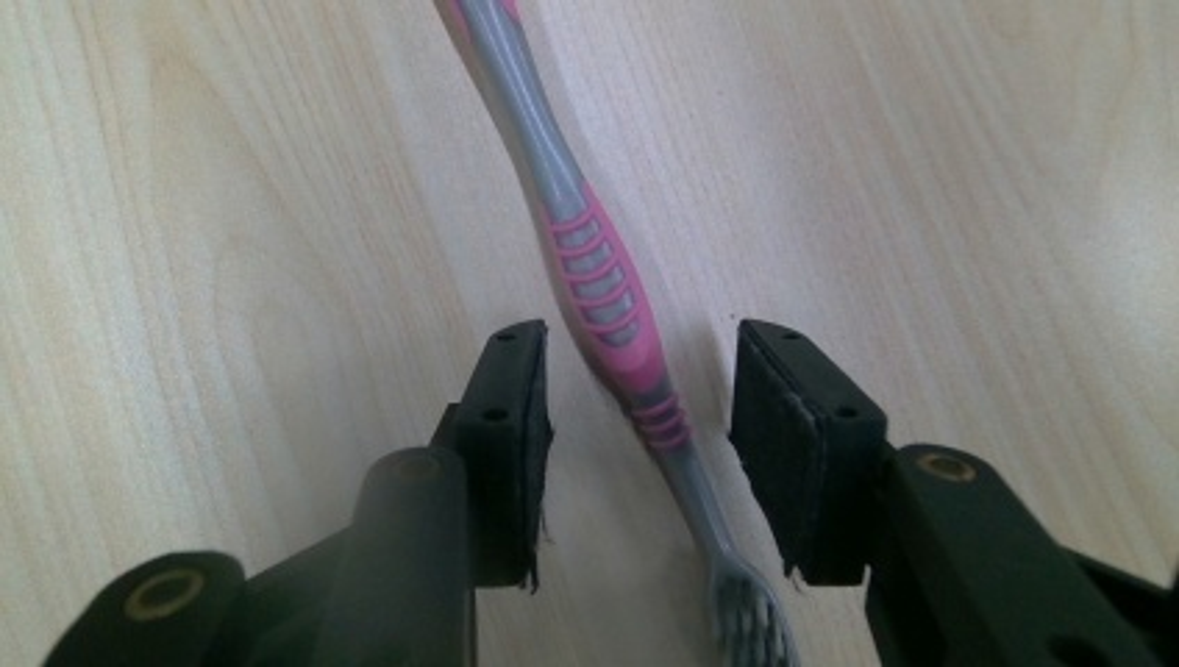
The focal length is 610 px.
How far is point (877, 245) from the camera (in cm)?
12.4
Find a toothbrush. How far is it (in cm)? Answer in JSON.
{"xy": [604, 295], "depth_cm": 11.6}
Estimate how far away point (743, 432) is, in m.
0.098
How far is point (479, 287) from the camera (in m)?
0.117
